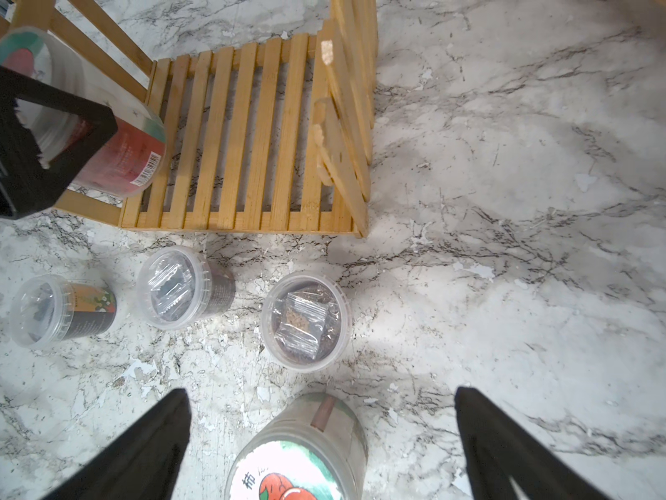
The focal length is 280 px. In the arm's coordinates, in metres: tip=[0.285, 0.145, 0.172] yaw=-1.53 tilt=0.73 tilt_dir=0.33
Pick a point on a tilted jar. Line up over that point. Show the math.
Tilted jar: at (122, 160)
Spot straight below the gripper: (364, 352)
Offset right in the image ≈ -0.173 m
Offset up in the image ≈ 0.140 m
Image right, in the arm's axes = (cos(yaw), sin(yaw)) = (cos(-1.53), sin(-1.53)) = (0.041, -0.999)
Image up, in the arm's axes = (-sin(yaw), cos(yaw)) = (0.999, 0.041)
Move = offset right · image right + offset up · image up = -0.173 · (0.041, -0.999) + 0.140 · (0.999, 0.041) = (0.133, 0.179) m
Target = tip + move = (0.285, 0.145) + (0.133, 0.179) = (0.418, 0.324) m
Length of the move = √(0.133² + 0.179²) = 0.223 m
Lined up before the move (within 0.02 m)? 0.223 ≥ 0.02, so no
